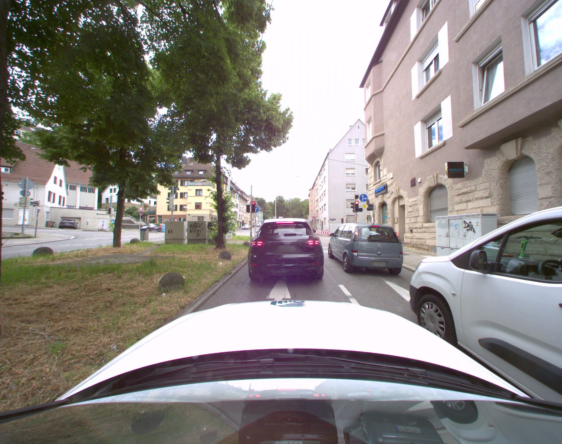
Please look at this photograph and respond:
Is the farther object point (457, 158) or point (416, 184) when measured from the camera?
point (416, 184)

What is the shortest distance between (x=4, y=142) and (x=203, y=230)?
10.5 meters

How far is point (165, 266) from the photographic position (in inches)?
228

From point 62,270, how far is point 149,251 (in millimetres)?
4922

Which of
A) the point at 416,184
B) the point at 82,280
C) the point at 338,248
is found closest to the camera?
the point at 82,280

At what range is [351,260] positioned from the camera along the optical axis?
6.32m

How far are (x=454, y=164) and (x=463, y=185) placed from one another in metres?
0.87

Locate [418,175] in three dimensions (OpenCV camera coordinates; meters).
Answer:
(7.04, -2.38, 11.09)

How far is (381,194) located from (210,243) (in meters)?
12.3

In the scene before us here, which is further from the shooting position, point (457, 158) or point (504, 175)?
point (457, 158)

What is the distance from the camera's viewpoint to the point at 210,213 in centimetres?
4717

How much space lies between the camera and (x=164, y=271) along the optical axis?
5456mm

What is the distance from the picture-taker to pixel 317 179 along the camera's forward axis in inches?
2099

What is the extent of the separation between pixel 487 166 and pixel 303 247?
7.24 metres

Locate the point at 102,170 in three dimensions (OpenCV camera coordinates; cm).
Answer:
(-766, -207, 885)

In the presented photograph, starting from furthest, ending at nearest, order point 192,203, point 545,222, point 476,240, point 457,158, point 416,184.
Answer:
point 192,203 → point 416,184 → point 457,158 → point 476,240 → point 545,222

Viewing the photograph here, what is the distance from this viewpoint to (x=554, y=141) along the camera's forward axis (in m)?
5.33

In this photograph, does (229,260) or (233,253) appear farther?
(233,253)

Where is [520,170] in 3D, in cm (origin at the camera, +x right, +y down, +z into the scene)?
(716, -150, 640)

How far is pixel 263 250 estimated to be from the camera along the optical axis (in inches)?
202

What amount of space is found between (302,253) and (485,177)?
23.8 ft

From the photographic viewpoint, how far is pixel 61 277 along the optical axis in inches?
167

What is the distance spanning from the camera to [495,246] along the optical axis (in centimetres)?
204
